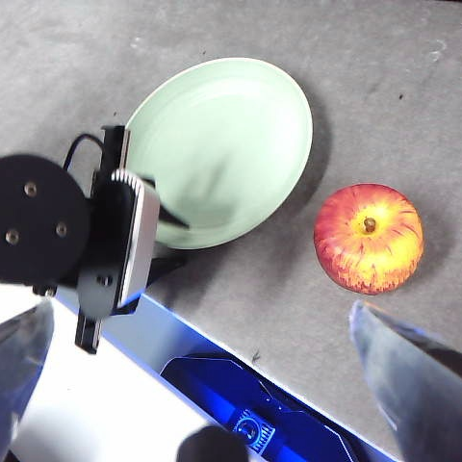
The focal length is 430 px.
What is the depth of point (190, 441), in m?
0.133
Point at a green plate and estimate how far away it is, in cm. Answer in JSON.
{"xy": [220, 137], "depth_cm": 43.0}
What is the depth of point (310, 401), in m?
0.310
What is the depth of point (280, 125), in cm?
40.5
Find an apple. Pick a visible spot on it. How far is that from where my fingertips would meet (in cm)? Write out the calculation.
Where the fingertips would meet: pixel (205, 313), depth ≈ 13.4 cm
Apple: pixel (368, 231), depth ≈ 27.9 cm
Forward = object depth - fingertip depth = 27.9 - 13.4 = 14.5 cm
Right of the fingertips ≈ 10.4 cm
Down from the fingertips ≈ -2.5 cm
Distance = √(forward² + right² + down²) = √(14.5² + 10.4² + (-2.5)²) = 18.0 cm
